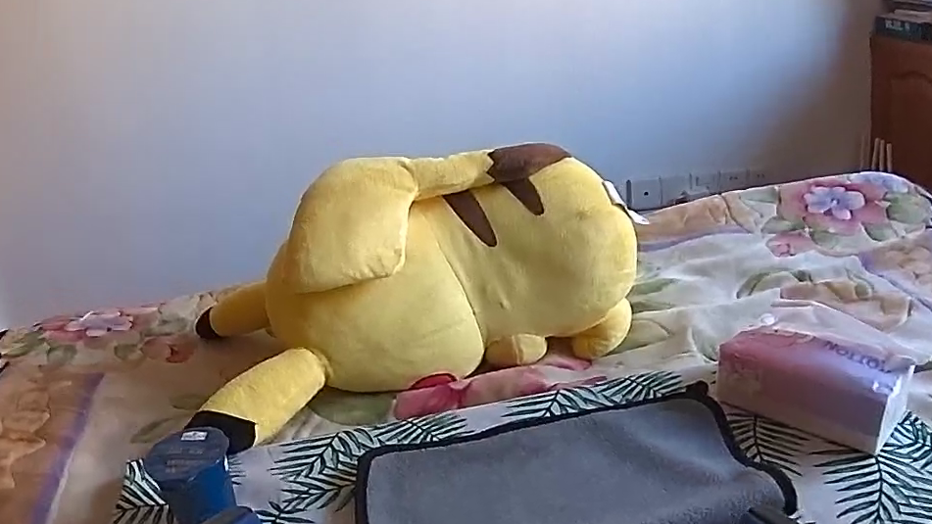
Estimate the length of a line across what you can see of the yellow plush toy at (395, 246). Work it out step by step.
Real size ≈ 21.8 cm
Edge pixels: (372, 157), (429, 379)
Size in the image = sqrt((429 - 372)^2 + (379 - 157)^2) = 229 px
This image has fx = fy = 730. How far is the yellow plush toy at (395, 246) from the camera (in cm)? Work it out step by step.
Depth = focal length * real size / size in the image = 730 * 21.8 / 229 = 69.5 cm
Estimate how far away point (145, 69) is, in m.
1.400
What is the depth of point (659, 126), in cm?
167.8
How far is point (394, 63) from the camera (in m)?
1.512
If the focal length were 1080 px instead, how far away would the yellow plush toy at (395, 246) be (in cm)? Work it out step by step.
Depth = focal length * real size / size in the image = 1080 * 21.8 / 229 = 102.8 cm
